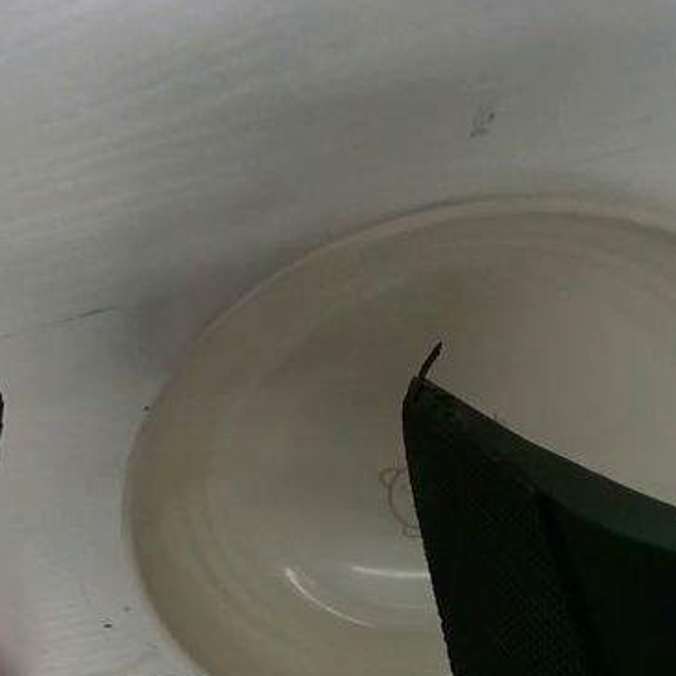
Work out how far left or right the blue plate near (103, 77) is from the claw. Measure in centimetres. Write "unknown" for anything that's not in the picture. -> unknown
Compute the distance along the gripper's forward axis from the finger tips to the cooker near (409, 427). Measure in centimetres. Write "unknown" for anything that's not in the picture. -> unknown
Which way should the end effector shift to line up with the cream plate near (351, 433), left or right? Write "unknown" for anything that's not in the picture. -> With the gripper as reference, the cream plate near (351, 433) sits to the right.
